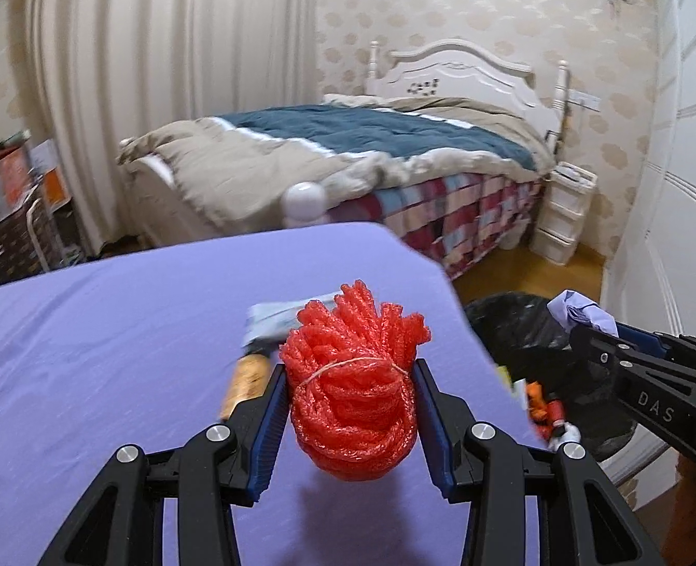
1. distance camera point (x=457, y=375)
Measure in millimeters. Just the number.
212
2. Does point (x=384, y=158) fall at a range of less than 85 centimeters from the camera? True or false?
True
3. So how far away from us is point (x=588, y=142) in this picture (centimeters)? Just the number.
145.3
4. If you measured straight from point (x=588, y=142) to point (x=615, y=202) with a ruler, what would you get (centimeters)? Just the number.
42.2
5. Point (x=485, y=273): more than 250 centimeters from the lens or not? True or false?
False
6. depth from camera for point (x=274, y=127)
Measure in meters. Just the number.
0.958
